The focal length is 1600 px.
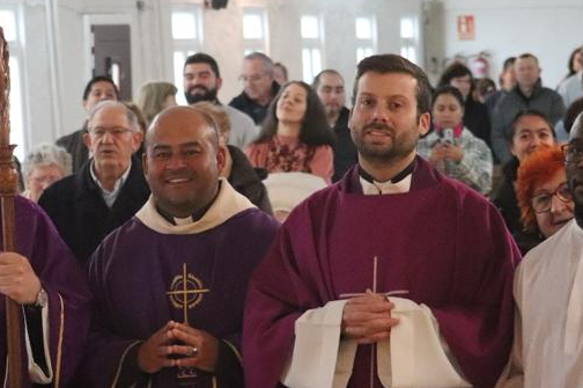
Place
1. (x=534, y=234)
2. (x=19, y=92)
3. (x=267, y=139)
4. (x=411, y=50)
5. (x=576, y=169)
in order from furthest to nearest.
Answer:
(x=411, y=50) > (x=19, y=92) > (x=267, y=139) > (x=534, y=234) > (x=576, y=169)

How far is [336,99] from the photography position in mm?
10459

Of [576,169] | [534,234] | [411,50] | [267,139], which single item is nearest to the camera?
[576,169]

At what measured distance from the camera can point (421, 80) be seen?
174 inches

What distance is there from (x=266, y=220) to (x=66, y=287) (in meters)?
0.63

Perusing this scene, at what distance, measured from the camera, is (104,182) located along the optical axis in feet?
19.6

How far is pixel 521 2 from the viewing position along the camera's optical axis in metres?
23.1

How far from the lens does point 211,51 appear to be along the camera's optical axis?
607 inches

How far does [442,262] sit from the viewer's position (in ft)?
14.2

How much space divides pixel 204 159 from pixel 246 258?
32 centimetres

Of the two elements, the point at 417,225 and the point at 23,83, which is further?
the point at 23,83

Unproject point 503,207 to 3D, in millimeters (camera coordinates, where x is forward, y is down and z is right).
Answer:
(6680, 58, 881)

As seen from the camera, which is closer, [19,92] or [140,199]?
[140,199]

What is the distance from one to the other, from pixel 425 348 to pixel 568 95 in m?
12.0

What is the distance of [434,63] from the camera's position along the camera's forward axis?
23.3 metres

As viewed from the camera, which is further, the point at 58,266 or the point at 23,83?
the point at 23,83

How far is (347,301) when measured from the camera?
424cm

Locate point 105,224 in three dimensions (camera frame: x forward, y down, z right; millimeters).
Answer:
(5886, 111, -686)

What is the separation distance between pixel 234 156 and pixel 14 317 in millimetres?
2255

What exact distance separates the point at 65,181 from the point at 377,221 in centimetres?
205

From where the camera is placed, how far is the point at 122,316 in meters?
4.60

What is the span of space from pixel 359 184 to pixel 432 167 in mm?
210

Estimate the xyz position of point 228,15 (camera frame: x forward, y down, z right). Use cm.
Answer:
(1582, -176, -62)
